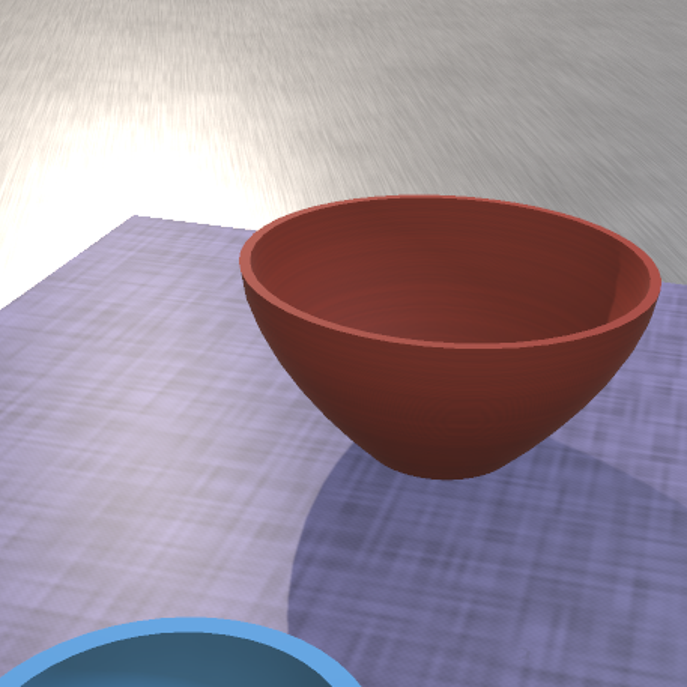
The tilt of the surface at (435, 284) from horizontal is 59 deg.
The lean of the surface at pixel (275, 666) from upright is 7 deg.
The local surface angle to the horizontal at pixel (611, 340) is 80 deg.
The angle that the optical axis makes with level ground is 25 deg.
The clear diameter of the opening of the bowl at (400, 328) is 3 inches.
